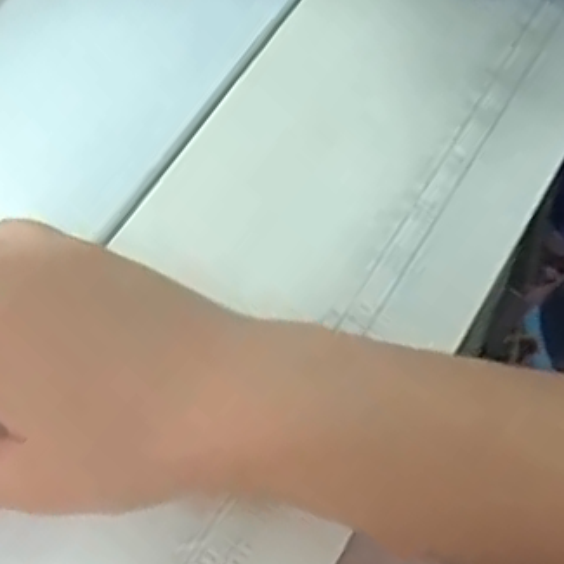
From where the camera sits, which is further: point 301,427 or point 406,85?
point 406,85

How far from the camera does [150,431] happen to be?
0.258 meters

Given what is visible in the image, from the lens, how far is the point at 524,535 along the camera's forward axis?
30.8cm

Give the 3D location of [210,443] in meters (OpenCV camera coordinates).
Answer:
(-0.019, 0.042, 0.262)

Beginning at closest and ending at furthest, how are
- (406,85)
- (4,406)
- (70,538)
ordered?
(4,406) → (70,538) → (406,85)

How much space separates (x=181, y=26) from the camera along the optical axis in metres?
0.427

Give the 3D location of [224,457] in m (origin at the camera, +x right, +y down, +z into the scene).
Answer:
(-0.015, 0.046, 0.265)

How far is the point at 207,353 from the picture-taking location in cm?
27.0

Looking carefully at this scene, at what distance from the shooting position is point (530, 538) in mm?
309

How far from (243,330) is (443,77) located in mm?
173

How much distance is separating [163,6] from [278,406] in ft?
0.713

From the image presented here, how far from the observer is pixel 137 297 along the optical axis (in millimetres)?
275

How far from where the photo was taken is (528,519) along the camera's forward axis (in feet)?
1.007

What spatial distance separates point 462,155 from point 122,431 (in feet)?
0.634

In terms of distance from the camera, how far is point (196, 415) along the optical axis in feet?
0.859

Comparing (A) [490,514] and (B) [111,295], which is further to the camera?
(A) [490,514]

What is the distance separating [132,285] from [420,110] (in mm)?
173

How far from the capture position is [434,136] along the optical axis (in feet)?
1.299

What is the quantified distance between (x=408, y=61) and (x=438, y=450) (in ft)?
0.619

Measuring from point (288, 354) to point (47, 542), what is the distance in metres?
0.089

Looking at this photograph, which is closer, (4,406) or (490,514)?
(4,406)

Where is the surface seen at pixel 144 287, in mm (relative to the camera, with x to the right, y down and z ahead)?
(-39, 2, 281)

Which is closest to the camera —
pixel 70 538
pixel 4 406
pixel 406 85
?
pixel 4 406
